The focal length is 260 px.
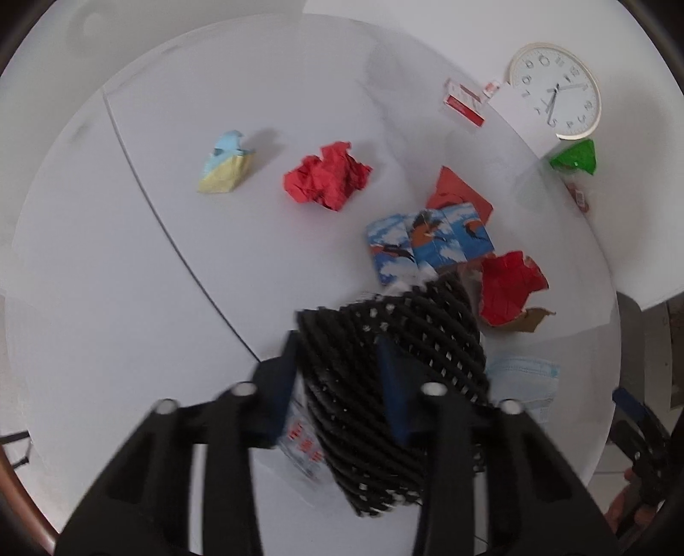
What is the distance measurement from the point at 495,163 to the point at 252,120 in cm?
35.1

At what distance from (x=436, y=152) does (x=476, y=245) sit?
0.16 metres

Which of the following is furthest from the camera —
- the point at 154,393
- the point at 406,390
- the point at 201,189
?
the point at 201,189

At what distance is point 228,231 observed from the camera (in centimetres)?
17.5

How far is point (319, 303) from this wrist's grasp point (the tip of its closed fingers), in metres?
0.05

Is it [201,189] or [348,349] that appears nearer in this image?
[348,349]

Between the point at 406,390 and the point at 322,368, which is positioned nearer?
the point at 406,390

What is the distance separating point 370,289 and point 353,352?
9.5 cm

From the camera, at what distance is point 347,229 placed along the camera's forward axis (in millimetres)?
204

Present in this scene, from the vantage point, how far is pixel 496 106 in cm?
44.0

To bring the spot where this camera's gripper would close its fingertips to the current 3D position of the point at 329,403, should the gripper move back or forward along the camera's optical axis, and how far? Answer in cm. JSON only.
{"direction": "back", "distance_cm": 2.8}

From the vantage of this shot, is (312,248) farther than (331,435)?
Yes

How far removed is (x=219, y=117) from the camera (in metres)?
0.21

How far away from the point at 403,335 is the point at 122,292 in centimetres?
18.0

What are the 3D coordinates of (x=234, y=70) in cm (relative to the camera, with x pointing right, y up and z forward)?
(-13.2, 26.7, 23.7)

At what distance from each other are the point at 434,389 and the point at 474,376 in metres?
0.06

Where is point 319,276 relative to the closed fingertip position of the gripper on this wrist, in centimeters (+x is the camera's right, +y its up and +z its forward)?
(-1.3, 3.7, 5.4)

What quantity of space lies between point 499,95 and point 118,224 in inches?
28.52

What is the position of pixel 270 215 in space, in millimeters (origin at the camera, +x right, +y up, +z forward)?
(-50, 48, 188)

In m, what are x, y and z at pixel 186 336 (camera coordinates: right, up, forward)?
(-0.096, -0.036, 0.144)

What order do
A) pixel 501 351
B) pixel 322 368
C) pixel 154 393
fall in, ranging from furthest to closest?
pixel 501 351
pixel 154 393
pixel 322 368

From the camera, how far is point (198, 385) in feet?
0.45

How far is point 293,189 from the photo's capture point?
0.19 metres

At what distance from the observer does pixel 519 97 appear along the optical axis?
38.1cm

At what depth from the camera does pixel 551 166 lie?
18.44 inches

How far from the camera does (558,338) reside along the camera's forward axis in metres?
0.25

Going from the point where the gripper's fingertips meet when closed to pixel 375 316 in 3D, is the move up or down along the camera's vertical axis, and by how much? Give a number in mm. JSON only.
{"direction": "up", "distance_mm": 19}
